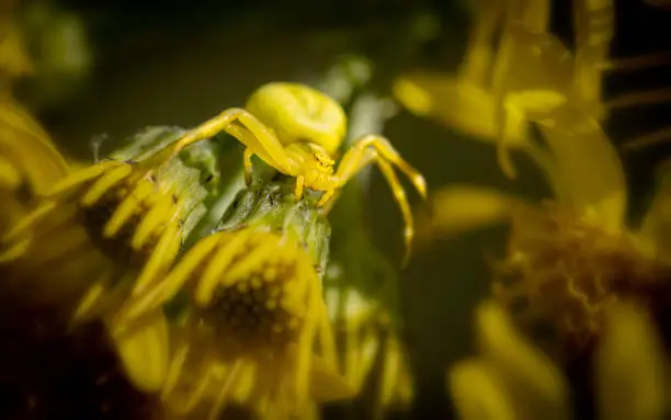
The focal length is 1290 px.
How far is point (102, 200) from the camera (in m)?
0.075
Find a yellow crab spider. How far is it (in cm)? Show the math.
Position in the image: (308, 144)
Opposite edges: (225, 111), (424, 190)
Size in the image = sqrt((424 - 225)**2 + (190 - 111)**2) = 214 px
Actual size ~ 1.3 cm
Depth = focal length * actual size / size in the image = 1290 * 1.3 / 214 = 7.8 cm
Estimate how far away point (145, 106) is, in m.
0.092
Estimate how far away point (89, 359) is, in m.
0.080
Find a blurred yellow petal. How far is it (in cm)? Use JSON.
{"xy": [457, 105], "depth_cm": 8.5}
